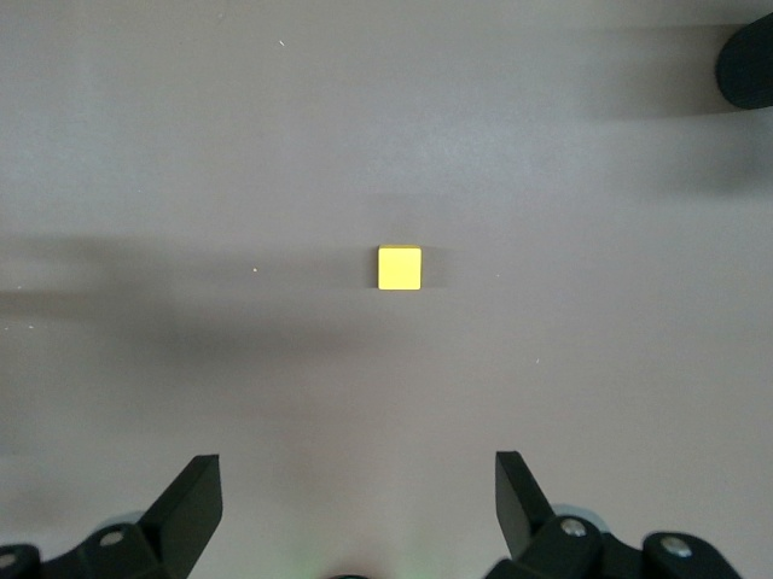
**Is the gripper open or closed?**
The gripper is open.

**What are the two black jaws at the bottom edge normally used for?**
Gripping objects

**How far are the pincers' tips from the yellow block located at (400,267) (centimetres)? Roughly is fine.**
40 centimeters

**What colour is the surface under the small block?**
Grey

